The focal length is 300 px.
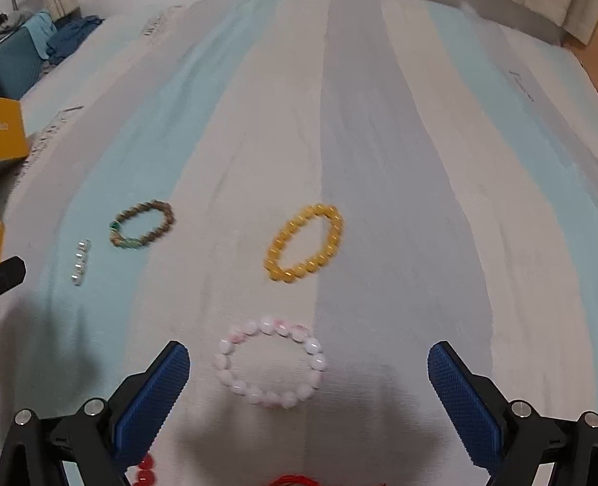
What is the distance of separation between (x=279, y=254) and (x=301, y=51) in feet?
1.460

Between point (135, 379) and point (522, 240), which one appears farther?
point (522, 240)

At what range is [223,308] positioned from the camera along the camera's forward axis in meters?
0.215

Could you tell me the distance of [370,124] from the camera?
0.341 meters

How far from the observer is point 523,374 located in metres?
0.177

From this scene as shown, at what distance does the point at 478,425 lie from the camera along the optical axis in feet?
0.200

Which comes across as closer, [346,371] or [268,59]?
[346,371]

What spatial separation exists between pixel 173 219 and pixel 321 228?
13.4 centimetres

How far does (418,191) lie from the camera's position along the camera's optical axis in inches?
10.90

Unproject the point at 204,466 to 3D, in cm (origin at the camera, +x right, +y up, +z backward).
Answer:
(-6.8, -15.1, -15.4)

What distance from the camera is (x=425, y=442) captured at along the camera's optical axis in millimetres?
159

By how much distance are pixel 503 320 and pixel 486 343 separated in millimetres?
30

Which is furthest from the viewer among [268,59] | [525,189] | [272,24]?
[272,24]

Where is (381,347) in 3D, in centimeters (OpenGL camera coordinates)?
(5.9, -7.4, -19.8)

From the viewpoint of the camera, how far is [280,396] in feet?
0.595

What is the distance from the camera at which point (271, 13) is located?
2.042 ft

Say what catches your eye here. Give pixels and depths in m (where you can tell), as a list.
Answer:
- striped cover (400, 166): 0.297 m
- yellow bead bracelet (305, 244)
- pale pink bead bracelet (269, 367)

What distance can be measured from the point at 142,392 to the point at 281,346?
0.135 metres
